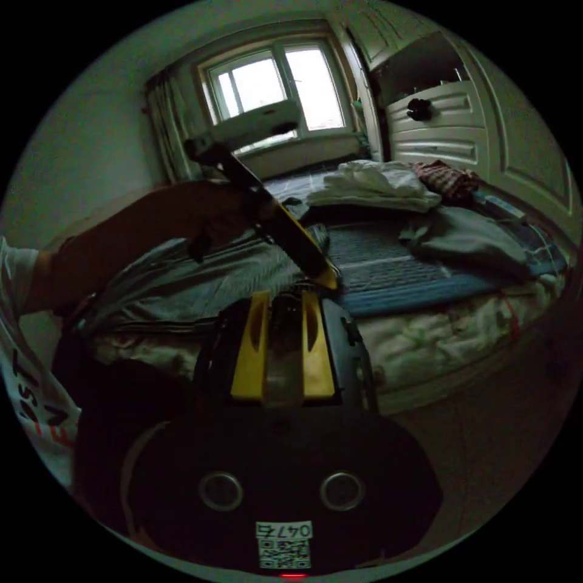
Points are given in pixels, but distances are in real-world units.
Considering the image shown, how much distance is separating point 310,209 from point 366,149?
8.307 ft

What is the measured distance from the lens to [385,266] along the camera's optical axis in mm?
342

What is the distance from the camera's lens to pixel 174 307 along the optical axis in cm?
41.2

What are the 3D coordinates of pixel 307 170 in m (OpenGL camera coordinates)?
(0.258, 1.974, -2.262)

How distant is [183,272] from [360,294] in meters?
0.587

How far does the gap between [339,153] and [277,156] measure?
1007mm

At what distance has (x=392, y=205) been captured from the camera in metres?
0.438

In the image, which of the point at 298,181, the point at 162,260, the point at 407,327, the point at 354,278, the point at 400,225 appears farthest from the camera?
the point at 298,181

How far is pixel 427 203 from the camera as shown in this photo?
374mm

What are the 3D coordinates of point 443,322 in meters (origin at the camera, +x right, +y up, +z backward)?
(0.263, -0.044, -0.224)

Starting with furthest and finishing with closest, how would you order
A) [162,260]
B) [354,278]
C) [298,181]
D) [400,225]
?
[298,181]
[162,260]
[400,225]
[354,278]

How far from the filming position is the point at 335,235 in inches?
19.88

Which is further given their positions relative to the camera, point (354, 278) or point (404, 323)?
point (354, 278)

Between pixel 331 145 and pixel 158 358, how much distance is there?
3.239 metres

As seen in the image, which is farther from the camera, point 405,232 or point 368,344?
point 405,232

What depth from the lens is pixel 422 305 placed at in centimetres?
24.9

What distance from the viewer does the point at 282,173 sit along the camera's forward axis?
238.2 cm

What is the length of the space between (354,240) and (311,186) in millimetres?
1117

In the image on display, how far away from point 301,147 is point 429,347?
310.4cm

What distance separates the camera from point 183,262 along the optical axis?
2.108ft

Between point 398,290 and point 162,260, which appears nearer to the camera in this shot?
point 398,290

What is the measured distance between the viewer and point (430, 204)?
37.4 cm

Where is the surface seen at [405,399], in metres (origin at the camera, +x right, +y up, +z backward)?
(0.163, -0.146, -0.183)
